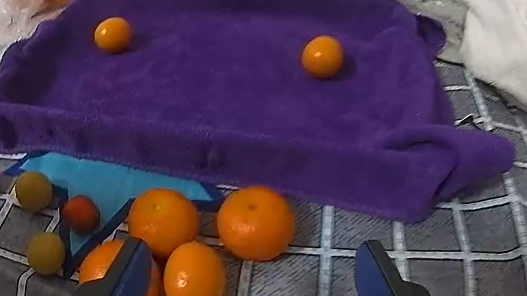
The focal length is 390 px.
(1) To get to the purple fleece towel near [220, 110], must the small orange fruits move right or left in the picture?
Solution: left
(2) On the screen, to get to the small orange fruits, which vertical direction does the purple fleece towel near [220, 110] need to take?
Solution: up
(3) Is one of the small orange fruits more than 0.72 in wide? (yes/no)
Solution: yes
